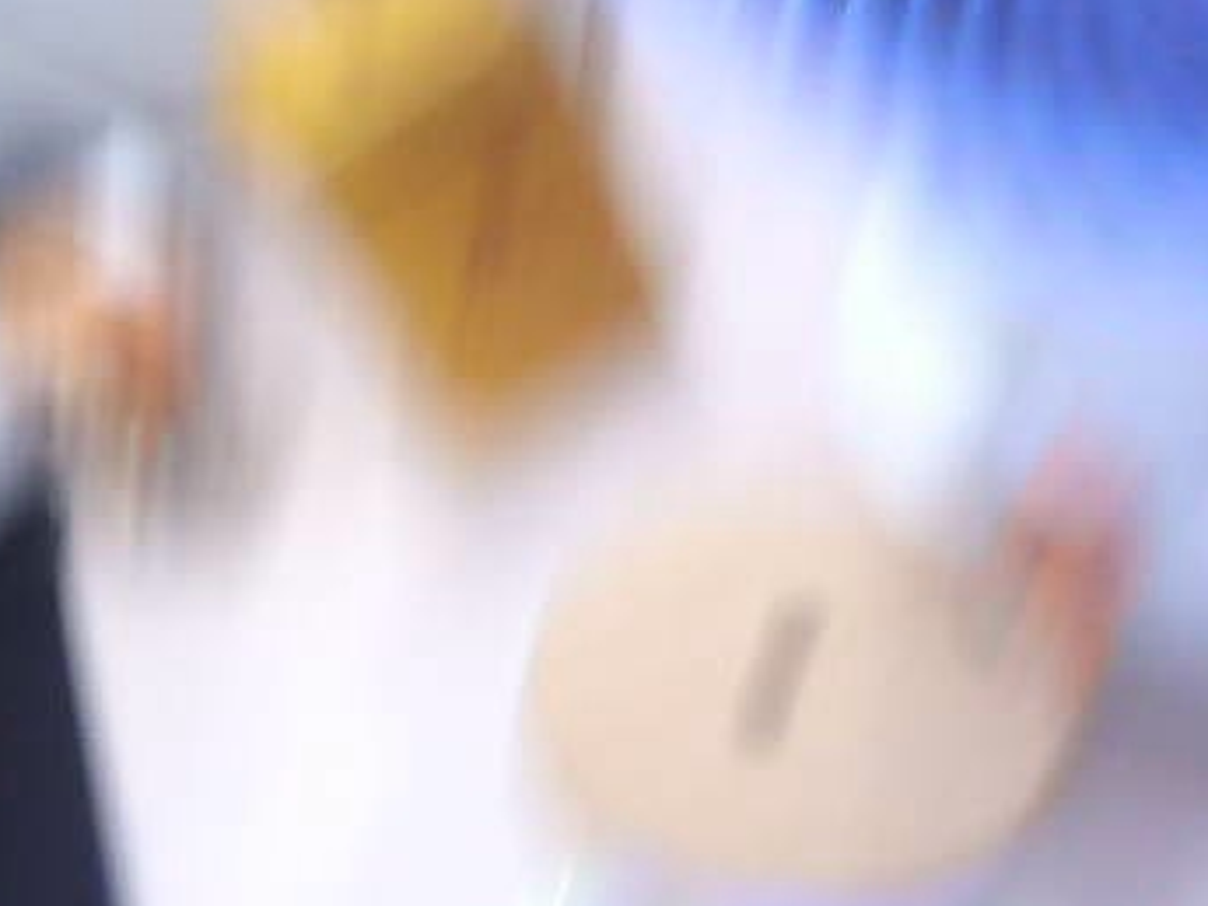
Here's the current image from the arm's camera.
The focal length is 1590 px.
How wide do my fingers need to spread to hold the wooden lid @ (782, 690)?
About 10.3 cm.
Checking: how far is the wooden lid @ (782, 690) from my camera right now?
About 29.9 cm.
